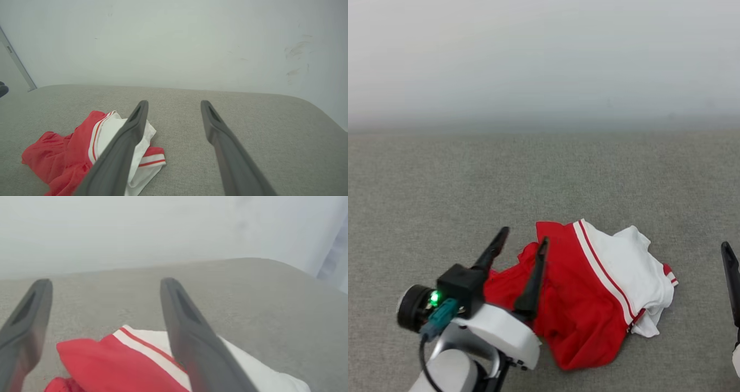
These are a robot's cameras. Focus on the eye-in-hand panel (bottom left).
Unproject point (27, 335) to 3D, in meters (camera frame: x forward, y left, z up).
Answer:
(0.071, 0.041, -0.012)

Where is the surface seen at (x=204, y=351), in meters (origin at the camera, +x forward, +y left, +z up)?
(0.077, -0.008, -0.015)

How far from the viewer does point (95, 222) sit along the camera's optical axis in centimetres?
57.3

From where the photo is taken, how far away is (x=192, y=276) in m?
0.512

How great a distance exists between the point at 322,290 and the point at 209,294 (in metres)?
0.262

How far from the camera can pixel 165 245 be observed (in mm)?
712

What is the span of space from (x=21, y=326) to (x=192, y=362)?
4.9cm

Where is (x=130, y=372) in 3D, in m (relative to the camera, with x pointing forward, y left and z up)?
(0.208, 0.033, -0.058)

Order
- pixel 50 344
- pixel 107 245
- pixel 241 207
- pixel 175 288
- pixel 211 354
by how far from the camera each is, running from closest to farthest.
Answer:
pixel 211 354 < pixel 175 288 < pixel 50 344 < pixel 107 245 < pixel 241 207

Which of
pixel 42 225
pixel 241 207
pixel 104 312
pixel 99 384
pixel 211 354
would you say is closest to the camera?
pixel 211 354

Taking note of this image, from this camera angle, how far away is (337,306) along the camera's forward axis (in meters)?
0.537

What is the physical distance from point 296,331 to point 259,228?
515 millimetres

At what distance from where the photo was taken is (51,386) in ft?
0.709

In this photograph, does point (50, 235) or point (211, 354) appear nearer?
point (211, 354)

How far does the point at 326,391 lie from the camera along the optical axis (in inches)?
13.41

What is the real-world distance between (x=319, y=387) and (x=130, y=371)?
0.235m

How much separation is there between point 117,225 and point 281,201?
53.0cm

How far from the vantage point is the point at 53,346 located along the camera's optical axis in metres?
0.282

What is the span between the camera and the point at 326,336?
0.438m

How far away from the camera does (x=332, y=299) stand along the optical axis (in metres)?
0.563

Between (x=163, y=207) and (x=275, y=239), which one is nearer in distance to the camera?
(x=163, y=207)

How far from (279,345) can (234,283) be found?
16.2cm

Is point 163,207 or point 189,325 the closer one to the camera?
point 189,325
